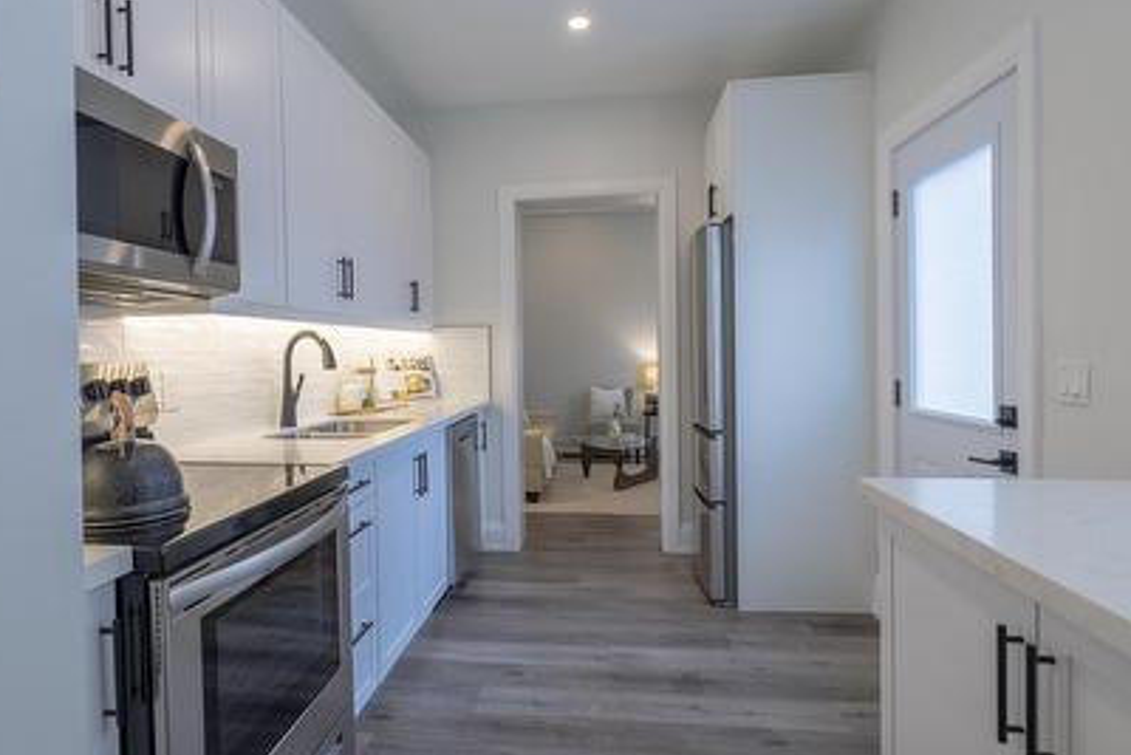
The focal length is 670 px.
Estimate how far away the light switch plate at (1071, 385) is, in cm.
176.5
